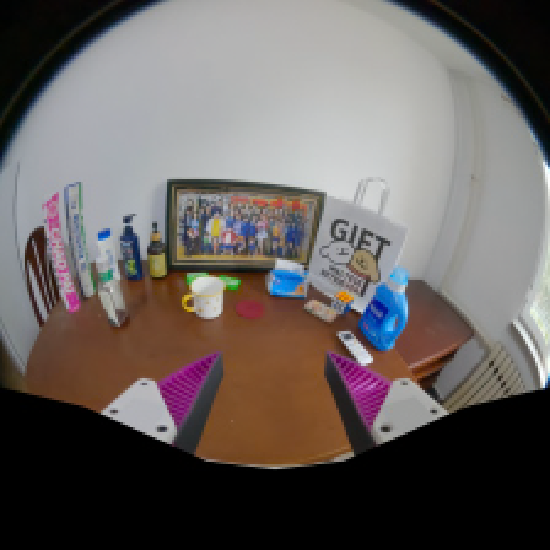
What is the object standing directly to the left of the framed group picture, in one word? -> Bottle
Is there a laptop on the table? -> No, there is not.
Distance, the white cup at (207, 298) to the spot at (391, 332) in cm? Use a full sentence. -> Measured point to point, the white cup at (207, 298) and the spot at (391, 332) are 52.1 centimeters apart.
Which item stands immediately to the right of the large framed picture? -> A paper gift bag stands immediately to the right of the framed picture.
